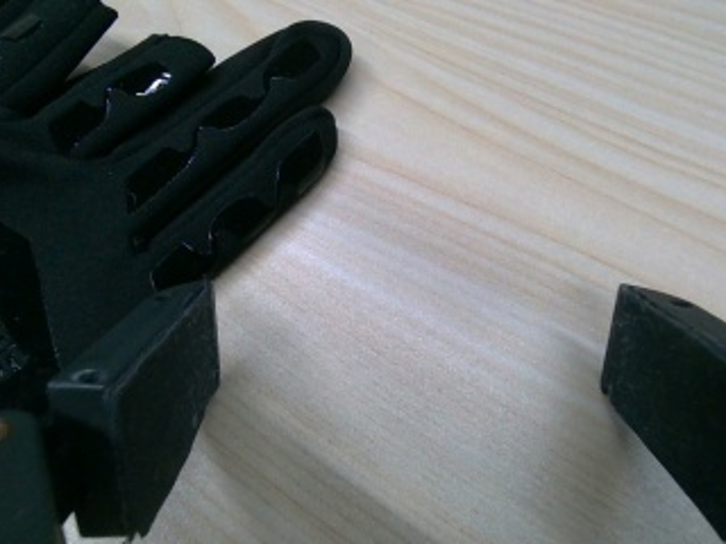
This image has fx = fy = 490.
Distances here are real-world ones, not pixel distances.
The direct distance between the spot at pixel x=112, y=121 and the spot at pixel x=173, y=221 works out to 3.3 centimetres.
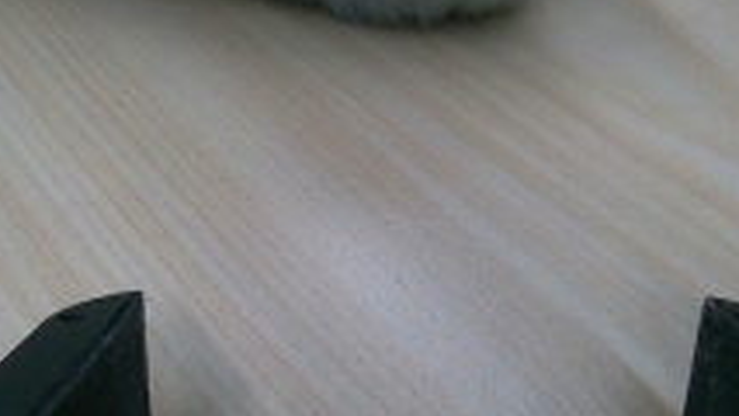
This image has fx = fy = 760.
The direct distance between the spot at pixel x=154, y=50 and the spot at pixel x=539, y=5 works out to 7.5 centimetres.
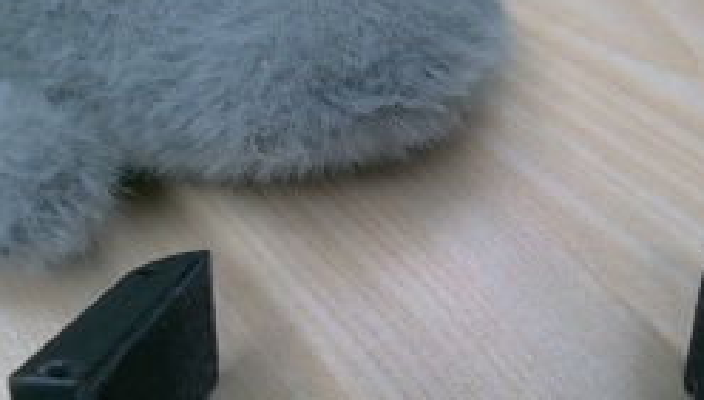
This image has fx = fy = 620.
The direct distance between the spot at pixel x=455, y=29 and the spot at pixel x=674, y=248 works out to 5.8 centimetres.
